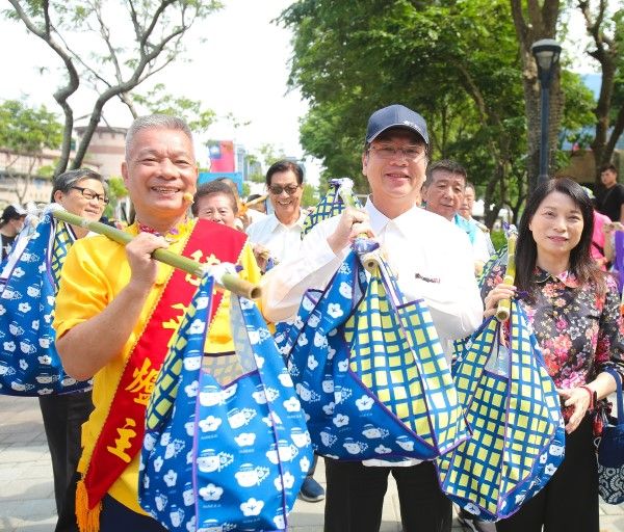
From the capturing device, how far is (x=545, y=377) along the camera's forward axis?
215 cm

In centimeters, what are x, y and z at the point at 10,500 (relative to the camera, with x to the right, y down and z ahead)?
(-197, 153, 406)

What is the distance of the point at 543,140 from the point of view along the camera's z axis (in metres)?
9.39

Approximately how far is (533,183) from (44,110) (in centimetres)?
2936

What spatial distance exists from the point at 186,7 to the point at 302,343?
12.2 m

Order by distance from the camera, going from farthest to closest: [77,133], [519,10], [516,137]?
[77,133], [516,137], [519,10]

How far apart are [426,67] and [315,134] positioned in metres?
9.06

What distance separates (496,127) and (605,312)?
1453cm

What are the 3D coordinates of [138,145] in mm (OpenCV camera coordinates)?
(-510, -354, 1830)

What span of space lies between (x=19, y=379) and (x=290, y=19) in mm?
12466

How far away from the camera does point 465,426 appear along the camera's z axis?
184cm

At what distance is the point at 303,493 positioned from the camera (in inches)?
157

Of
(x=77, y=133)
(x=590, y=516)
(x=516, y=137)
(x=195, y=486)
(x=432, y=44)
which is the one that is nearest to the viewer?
(x=195, y=486)

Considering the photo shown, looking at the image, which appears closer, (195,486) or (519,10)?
(195,486)

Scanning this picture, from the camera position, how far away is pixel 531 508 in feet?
8.23

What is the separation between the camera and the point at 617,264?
4.22 metres

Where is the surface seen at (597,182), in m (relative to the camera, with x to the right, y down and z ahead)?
(6.53, -1.92, 14.22)

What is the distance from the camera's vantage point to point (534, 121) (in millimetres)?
10406

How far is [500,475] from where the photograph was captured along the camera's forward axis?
2025 millimetres

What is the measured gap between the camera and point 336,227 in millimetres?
1949

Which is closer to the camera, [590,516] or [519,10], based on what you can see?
[590,516]

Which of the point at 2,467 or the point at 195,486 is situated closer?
the point at 195,486

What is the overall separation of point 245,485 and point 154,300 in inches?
27.3
